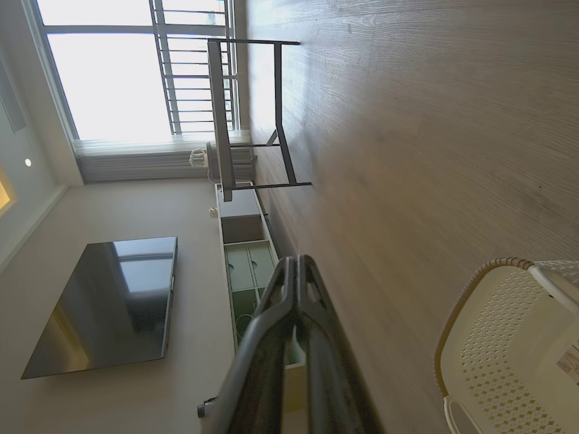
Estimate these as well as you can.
Input: What's the spatial distance between the spot at (x=172, y=61) and the spot at (x=65, y=307)?
[1] 11.4 metres
[2] 1.3 metres
[3] 5.5 metres
[4] 2.6 metres
Output: 4
Input: Distance of the spot at (x=172, y=61) from camera < 6.4 metres?
[1] No
[2] Yes
Output: 2
Input: Say the depth of the spot at (x=242, y=73).
[1] 5.0 metres
[2] 3.2 metres
Output: 2
Input: What is the direct line distance between the spot at (x=242, y=73) and the spot at (x=132, y=296)?
[1] 1.7 metres
[2] 2.5 metres
Output: 2
